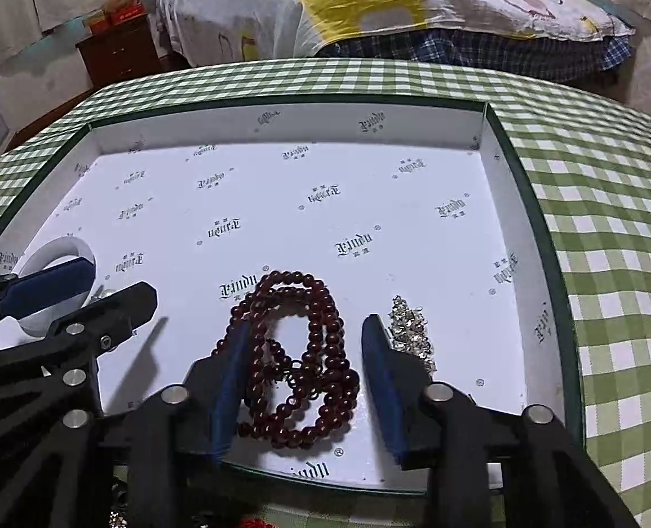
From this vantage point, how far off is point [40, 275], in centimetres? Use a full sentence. Point [40, 275] is at a depth of 12.2 centimetres.
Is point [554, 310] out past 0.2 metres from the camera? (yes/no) no
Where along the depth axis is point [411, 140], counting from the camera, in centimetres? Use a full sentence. The depth of point [411, 140] is 21.7 centimetres.
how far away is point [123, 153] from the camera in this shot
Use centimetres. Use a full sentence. The camera sees point [123, 153] at a depth of 25.5 centimetres.
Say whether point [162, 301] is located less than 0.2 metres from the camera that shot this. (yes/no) yes
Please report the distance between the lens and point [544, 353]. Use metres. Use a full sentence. The estimated depth of point [544, 353] from the camera is 0.108 metres.
